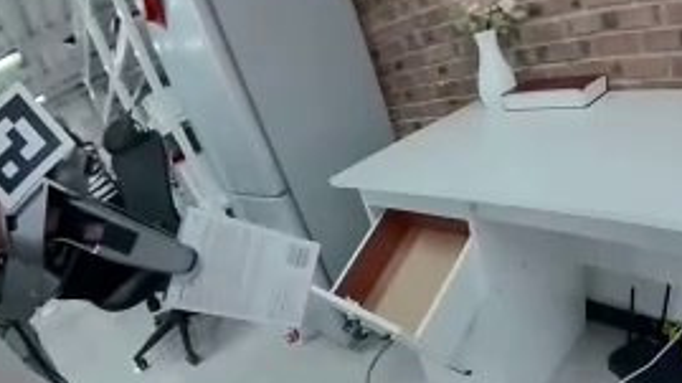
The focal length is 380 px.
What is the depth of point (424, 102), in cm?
137.5
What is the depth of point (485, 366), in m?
0.951
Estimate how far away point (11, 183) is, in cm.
20.4
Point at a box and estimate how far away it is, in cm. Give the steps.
Position in the image: (242, 275)
Edges: (233, 320), (254, 223)
Apparent span = √((254 - 233)² + (320 - 223)²) = 99 px
True span ≈ 8.9 cm
Distance from the camera = focal length × true span / apparent span = 380 × 8.9 / 99 = 34.2 cm
